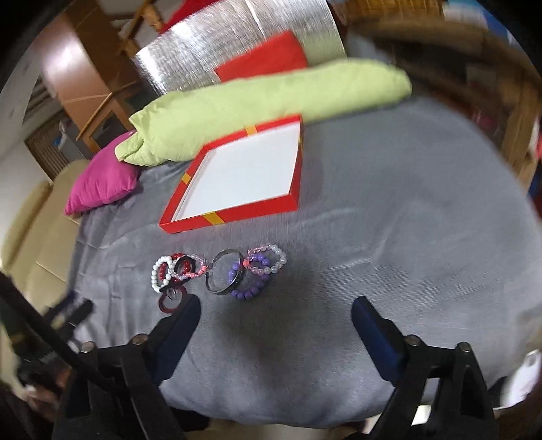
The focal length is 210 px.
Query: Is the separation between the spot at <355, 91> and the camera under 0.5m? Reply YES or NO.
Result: YES
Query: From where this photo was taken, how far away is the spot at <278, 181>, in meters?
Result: 0.338m
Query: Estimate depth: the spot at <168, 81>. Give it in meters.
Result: 0.746m
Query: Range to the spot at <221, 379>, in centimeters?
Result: 18.6cm
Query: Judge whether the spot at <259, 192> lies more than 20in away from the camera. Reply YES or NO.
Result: NO
